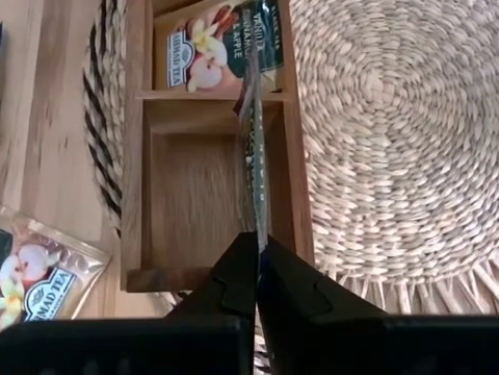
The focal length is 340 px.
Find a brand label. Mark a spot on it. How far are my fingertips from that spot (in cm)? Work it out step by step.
Where the fingertips would meet: pixel (260, 246), depth ≈ 10.9 cm
Brand label: pixel (46, 295), depth ≈ 17.0 cm
Forward = object depth − fingertip depth = 17.0 − 10.9 = 6.1 cm
Right of the fingertips ≈ -10.3 cm
Down from the fingertips ≈ 3.6 cm
Distance = √(forward² + right² + down²) = √(6.1² + (-10.3)² + 3.6²) = 12.5 cm
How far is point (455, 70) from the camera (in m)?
0.232
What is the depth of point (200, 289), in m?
0.068
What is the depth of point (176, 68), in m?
0.181
